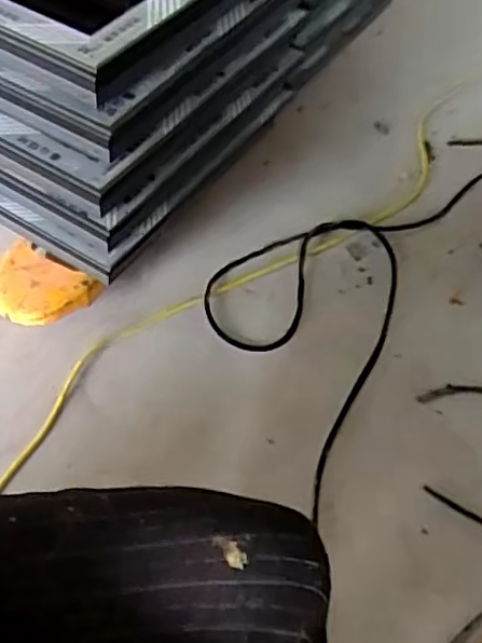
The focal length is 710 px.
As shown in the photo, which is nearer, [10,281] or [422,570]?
[422,570]

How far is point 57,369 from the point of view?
103.1 cm

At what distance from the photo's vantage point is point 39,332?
103.6 centimetres

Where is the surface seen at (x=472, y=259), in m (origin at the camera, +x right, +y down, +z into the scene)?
(0.390, -0.104, 1.293)

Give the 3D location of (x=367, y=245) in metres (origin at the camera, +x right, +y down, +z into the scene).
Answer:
(0.213, -0.130, 1.282)

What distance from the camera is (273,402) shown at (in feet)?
3.502

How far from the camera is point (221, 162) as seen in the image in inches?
45.67

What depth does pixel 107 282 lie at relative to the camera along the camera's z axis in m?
1.047

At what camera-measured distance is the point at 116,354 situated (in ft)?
3.470

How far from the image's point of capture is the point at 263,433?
1039 millimetres

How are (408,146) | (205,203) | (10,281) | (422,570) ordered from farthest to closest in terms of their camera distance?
(408,146) > (205,203) > (10,281) > (422,570)

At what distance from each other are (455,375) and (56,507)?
0.856 m

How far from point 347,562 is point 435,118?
92.1cm

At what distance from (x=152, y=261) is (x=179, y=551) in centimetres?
75.5

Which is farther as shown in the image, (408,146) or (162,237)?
(408,146)

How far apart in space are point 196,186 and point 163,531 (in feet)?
2.624

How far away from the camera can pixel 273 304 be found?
1169mm

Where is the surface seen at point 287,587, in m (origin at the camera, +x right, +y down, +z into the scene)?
(0.025, 0.149, 0.398)

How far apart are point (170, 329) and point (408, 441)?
0.388m

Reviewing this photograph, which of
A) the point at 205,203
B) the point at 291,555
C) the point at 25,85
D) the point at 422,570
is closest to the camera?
the point at 291,555

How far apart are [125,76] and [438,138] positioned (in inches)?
32.53

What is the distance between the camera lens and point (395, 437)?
3.475ft

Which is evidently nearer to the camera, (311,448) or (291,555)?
(291,555)
